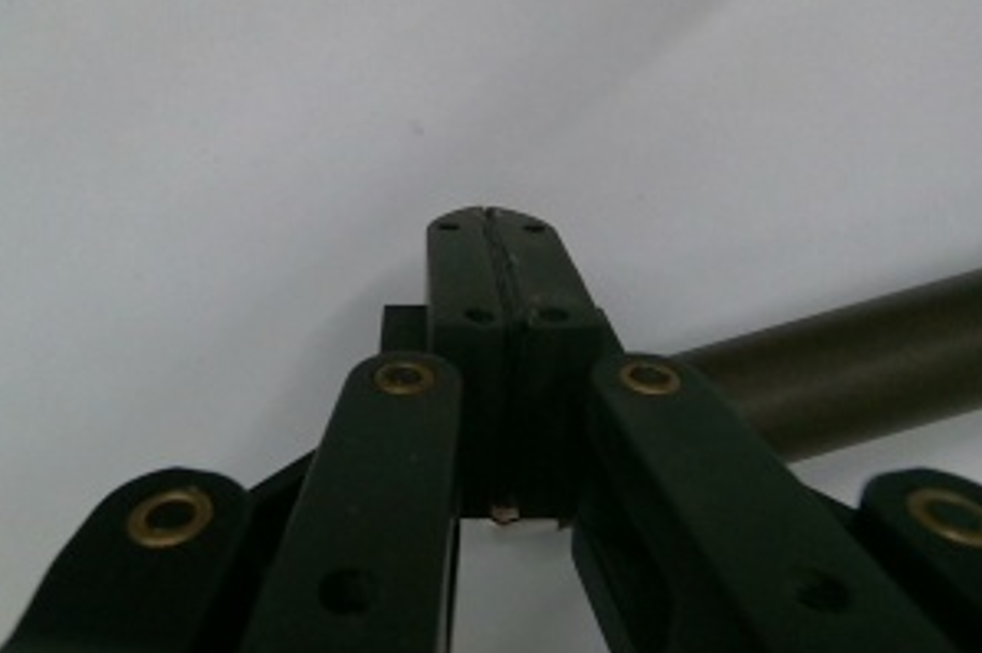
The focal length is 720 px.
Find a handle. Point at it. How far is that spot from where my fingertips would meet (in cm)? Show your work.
Where the fingertips would meet: at (500, 282), depth ≈ 11.2 cm
Handle: at (924, 346), depth ≈ 10.2 cm
Forward = object depth - fingertip depth = 10.2 - 11.2 = -1.0 cm
Right of the fingertips ≈ 6.0 cm
Down from the fingertips ≈ 0.9 cm
Total distance = sqrt(forward^2 + right^2 + down^2) = sqrt((-1.0)^2 + 6.0^2 + 0.9^2) = 6.1 cm
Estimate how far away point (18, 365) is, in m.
0.127
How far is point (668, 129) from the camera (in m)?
0.129
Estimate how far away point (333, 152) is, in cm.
13.5
